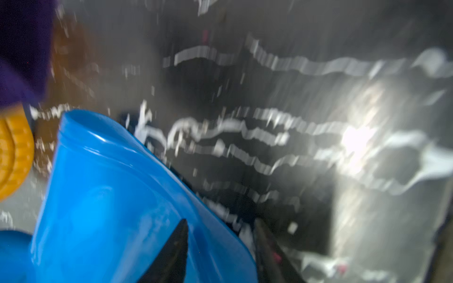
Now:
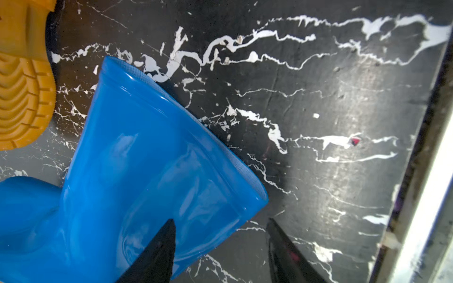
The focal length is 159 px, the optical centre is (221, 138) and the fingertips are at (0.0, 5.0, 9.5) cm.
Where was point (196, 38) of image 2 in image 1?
[160, 116]
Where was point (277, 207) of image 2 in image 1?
out of view
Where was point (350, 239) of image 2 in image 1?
out of view
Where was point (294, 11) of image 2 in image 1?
[263, 103]
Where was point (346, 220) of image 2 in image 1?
out of view
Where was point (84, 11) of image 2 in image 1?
[57, 72]
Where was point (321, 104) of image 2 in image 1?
[297, 216]
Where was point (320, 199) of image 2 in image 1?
out of view
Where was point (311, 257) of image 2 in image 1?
out of view
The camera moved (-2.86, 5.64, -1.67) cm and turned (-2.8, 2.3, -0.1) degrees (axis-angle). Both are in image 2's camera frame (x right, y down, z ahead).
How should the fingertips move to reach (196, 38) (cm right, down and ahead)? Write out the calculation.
Same point in image 1: (160, 116)
Lens distortion: small
Corrected for the turn = (160, 116) rotated by (2.8, -2.3, 0.1) degrees = (152, 107)
Shift in y = 107 - 38 = 69 px
Pixels from centre = 107 - 138 = -31 px
Depth = (focal length * move down - pixels from centre * move ahead) / shift = (159 * 5.64 - (-31) * (-1.67)) / 69 = (896.76 - 51.77) / 69 = 844.99 / 69 = 12.2 cm
Right of the camera ≈ -1.9 cm
Down from the camera ≈ -7.2 cm
From the fingertips = (right, down, depth) - fingertips = (-1.9, -7.2, 12.2) - (0.0, 5.0, 9.5) = (-1.9, -12.2, 2.7) cm
If I closed now, would that point be between the fingertips? no
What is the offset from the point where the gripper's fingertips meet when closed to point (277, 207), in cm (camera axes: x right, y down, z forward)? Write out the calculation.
Same point in image 1: out of view, so can't triangulate
Depth ≈ 13.0 cm
Right of the camera ≈ 4.6 cm
Down from the camera ≈ 5.3 cm
From the fingertips = (right, down, depth) - fingertips = (4.6, 5.3, 13.0) - (0.0, 5.0, 9.5) = (4.6, 0.3, 3.5) cm
If I closed now, would that point be between the fingertips? no
